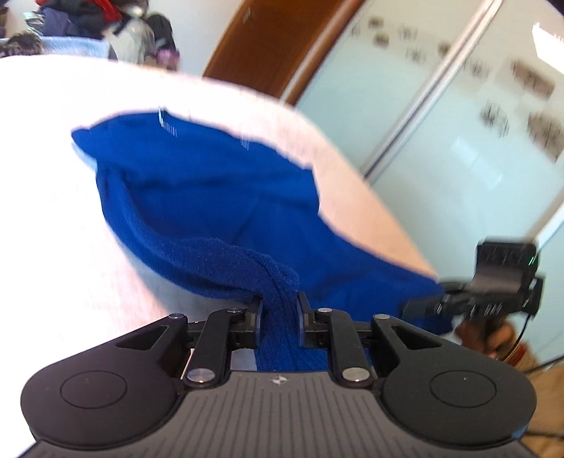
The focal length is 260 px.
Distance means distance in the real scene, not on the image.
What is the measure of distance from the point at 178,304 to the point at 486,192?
3.375ft

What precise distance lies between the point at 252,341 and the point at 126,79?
0.719m

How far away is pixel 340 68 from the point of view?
132.1cm

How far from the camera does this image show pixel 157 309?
0.212 m

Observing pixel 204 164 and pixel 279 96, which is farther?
pixel 279 96

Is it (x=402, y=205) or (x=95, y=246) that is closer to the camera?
(x=95, y=246)

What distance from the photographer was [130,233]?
219 millimetres

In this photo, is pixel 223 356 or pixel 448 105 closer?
pixel 223 356

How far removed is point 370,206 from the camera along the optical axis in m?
0.672

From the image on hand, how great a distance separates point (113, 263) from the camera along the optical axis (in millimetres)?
218

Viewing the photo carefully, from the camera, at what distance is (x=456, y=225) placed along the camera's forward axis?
84.6cm

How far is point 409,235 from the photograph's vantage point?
39.52 inches

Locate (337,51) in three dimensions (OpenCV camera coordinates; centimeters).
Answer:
(36.2, -114.0, 133.6)

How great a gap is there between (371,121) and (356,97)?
0.196 m

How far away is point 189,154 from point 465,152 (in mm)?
979

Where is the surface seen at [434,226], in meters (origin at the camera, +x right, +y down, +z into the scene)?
(0.615, -0.030, 0.922)

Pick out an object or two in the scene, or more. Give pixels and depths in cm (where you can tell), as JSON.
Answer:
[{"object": "blue knit sweater", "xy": [219, 197], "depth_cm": 35.6}, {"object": "pale pink bed", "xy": [53, 175]}, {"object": "brown wooden door", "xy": [254, 46], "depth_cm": 213.4}]

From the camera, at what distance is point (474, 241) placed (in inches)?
30.86
